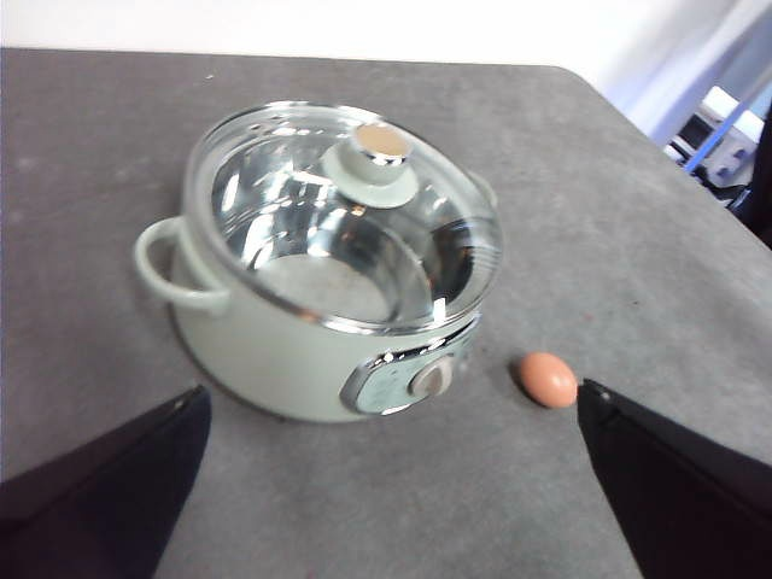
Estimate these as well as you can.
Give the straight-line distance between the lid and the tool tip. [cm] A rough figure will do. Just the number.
39

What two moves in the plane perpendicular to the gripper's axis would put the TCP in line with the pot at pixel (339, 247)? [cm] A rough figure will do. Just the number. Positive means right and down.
-5, 8

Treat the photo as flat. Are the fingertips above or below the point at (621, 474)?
above

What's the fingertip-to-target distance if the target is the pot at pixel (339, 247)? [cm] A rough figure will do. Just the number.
41

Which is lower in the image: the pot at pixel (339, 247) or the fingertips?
the fingertips

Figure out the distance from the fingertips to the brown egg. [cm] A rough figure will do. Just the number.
41

